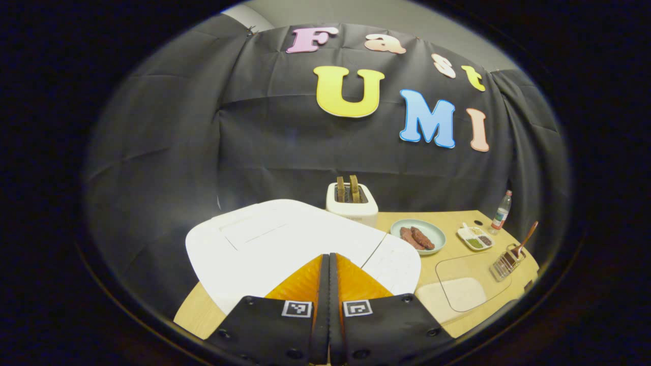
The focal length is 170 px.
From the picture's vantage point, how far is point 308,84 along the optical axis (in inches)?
26.89

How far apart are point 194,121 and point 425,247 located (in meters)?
1.21

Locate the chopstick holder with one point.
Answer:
(504, 263)

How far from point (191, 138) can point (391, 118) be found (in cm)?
102.4

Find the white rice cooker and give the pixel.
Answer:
(264, 239)

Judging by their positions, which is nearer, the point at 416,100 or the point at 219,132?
the point at 416,100

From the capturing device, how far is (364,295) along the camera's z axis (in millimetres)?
77

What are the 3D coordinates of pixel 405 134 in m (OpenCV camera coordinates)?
(0.401, -0.291, 0.711)

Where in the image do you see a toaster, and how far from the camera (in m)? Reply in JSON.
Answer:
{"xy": [351, 204], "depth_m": 0.432}

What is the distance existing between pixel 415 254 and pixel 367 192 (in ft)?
1.21

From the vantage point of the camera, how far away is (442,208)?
79.3 centimetres

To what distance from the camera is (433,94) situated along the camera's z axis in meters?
0.63

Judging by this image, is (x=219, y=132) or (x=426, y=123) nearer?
(x=426, y=123)

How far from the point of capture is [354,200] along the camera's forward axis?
1.525 ft

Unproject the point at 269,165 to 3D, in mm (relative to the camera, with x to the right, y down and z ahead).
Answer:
(-290, -116, 792)

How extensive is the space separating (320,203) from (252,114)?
26.07 inches

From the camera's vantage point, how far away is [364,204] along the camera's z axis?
429 mm

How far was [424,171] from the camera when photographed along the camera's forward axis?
74.9 centimetres

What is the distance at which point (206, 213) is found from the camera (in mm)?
735
